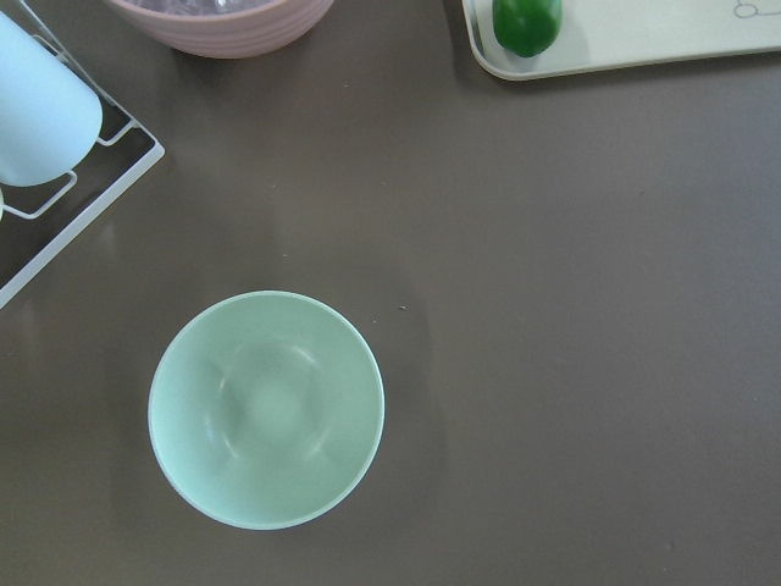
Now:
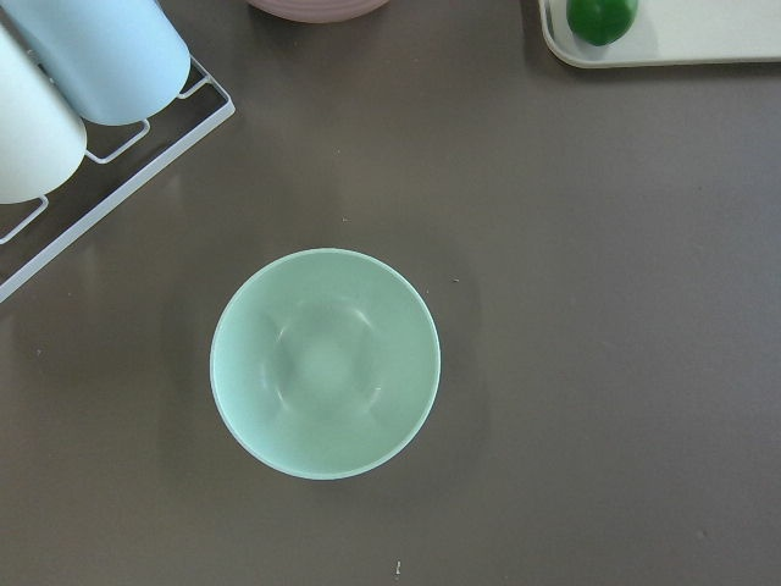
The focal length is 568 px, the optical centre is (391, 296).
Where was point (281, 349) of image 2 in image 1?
[228, 395]
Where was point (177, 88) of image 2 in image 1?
[90, 141]
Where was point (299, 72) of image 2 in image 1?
[228, 108]
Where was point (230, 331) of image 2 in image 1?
[167, 384]
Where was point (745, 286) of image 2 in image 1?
[694, 288]
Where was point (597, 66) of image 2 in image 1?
[529, 78]
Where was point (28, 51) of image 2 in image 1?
out of view
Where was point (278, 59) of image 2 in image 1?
[206, 96]
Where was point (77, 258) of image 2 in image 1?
[13, 318]
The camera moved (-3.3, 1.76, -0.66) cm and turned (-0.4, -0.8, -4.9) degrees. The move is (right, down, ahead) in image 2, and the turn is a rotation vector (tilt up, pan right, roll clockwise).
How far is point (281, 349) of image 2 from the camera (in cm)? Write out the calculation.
Match in image 1: (228, 395)
Lens distortion: small
Without the rotation = (228, 395) rotated by (0.4, 0.8, 4.9) degrees = (229, 377)
Parallax in x = 229 - 281 = -52 px
Pixels from centre = 229 - 391 = -162 px
Depth = (focal length · move right - pixels from centre · move ahead) / parallax = (568 · (-3.3) - (-162) · (-0.66)) / (-52) = (-1874.4 - 106.92) / (-52) = -1981.32 / (-52) = 38.1 cm
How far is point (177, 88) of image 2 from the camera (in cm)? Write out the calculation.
Match in image 1: (90, 141)
Lens distortion: small
Without the rotation = (90, 141) rotated by (0.4, 0.8, 4.9) degrees = (114, 113)
Parallax in x = 114 - 177 = -63 px
Pixels from centre = 114 - 391 = -277 px
Depth = (focal length · move right - pixels from centre · move ahead) / parallax = (568 · (-3.3) - (-277) · (-0.66)) / (-63) = (-1874.4 - 182.82) / (-63) = -2057.22 / (-63) = 32.7 cm
